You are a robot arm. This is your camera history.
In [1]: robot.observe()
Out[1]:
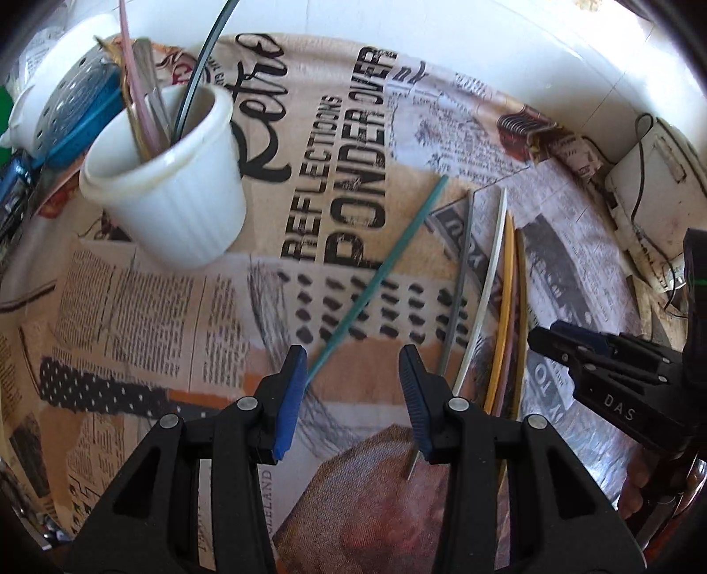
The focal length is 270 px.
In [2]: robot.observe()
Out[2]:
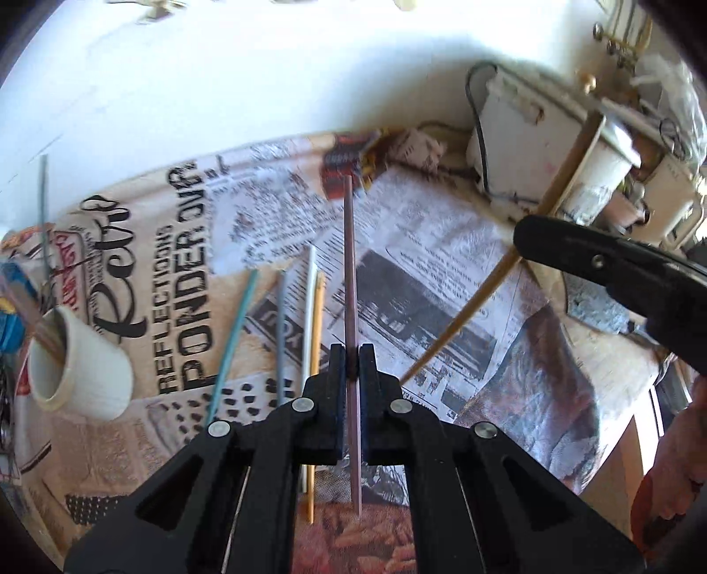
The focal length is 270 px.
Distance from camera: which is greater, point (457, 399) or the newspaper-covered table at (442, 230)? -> newspaper-covered table at (442, 230)
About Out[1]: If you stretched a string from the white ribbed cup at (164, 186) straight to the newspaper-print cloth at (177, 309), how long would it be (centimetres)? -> 9.2
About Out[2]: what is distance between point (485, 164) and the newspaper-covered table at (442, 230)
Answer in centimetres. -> 11.1
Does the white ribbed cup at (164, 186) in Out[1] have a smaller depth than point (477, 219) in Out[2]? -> Yes.
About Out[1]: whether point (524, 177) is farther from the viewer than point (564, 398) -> Yes.
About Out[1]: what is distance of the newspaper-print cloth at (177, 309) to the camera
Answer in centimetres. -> 14.9
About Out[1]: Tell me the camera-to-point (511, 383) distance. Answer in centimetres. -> 16.6
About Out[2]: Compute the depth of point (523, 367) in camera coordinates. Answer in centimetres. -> 24.2
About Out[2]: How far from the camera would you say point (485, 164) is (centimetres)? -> 30.2
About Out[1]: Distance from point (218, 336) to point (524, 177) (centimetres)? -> 34.4
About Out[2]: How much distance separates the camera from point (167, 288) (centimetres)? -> 24.4
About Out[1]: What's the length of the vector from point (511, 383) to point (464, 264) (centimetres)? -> 9.8
